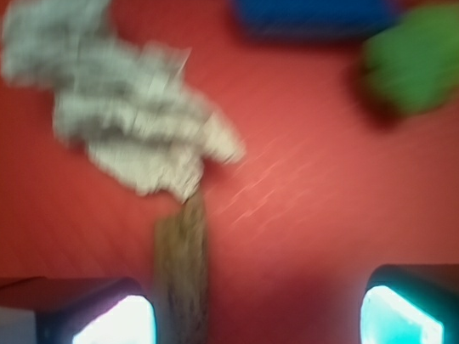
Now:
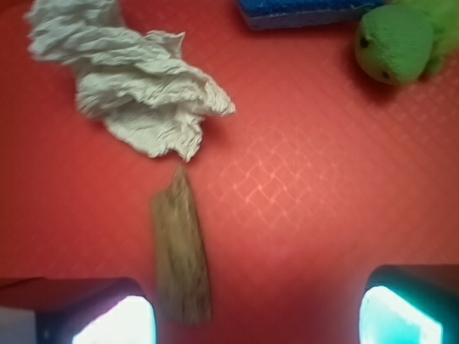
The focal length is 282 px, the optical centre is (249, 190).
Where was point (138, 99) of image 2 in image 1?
[126, 132]
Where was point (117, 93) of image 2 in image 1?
[101, 124]
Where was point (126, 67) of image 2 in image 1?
[113, 91]
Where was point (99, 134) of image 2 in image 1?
[79, 160]
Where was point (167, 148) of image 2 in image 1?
[159, 186]
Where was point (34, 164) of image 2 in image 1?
[5, 191]
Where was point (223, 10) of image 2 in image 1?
[225, 27]
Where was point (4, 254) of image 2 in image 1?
out of view
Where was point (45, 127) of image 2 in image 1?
[19, 150]
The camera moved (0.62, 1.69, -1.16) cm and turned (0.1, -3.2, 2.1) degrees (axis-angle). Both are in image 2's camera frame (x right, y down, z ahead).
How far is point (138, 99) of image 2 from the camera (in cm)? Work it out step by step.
Same point in image 1: (126, 132)
Lens distortion: small
With the camera's turn undone = (126, 132) rotated by (-0.1, 3.2, -2.1) degrees = (142, 138)
Shift in y = 138 − 99 = 39 px
Pixels from centre = 138 − 190 = -52 px
Depth = (focal length × move down − pixels from centre × move ahead) ÷ shift = (282 × 1.69 − (-52) × (-1.16)) ÷ 39 = (476.58 − 60.32) ÷ 39 = 416.26 ÷ 39 = 10.7 cm
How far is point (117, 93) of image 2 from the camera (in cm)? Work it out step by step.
Same point in image 1: (101, 124)
Lens distortion: small
With the camera's turn undone = (101, 124) rotated by (-0.1, 3.2, -2.1) degrees = (118, 131)
Shift in y = 131 − 93 = 38 px
Pixels from centre = 131 − 190 = -59 px
Depth = (focal length × move down − pixels from centre × move ahead) ÷ shift = (282 × 1.69 − (-59) × (-1.16)) ÷ 38 = (476.58 − 68.44) ÷ 38 = 408.14 ÷ 38 = 10.7 cm
